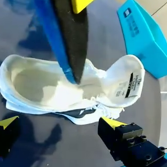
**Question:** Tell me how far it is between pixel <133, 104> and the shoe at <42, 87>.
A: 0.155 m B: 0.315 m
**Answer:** B

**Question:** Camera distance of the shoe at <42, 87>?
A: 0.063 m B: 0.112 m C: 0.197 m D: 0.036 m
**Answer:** C

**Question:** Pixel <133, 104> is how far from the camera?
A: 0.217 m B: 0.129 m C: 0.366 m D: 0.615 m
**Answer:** C

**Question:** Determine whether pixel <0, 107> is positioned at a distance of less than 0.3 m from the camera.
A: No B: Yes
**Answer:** B

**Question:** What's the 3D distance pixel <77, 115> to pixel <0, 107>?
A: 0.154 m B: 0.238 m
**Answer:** A

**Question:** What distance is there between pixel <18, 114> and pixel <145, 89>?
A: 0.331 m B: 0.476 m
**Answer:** B

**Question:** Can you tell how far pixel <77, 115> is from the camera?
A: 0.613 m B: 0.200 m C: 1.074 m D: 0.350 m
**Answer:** B

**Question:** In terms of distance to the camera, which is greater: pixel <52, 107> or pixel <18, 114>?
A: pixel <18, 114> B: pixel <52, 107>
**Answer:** A

